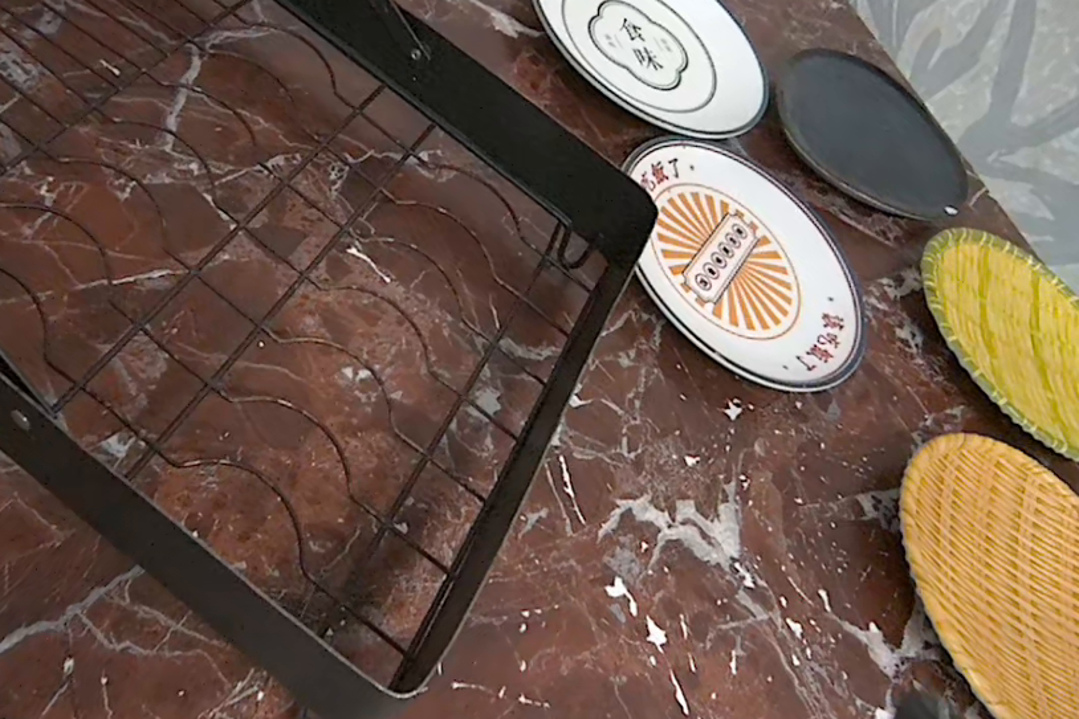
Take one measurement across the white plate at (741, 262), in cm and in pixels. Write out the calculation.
Actual size ≈ 17.9 cm
Opposite edges: (629, 166), (854, 368)
Apparent size = √((854 − 629)² + (368 − 166)²) = 302 px
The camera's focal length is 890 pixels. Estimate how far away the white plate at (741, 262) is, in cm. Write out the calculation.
Depth = focal length × actual size / apparent size = 890 × 17.9 / 302 = 52.8 cm
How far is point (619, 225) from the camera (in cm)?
49.1
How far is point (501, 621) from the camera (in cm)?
38.1
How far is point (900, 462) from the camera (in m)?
0.535
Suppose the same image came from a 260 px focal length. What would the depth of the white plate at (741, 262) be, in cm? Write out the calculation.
Depth = focal length × actual size / apparent size = 260 × 17.9 / 302 = 15.4 cm
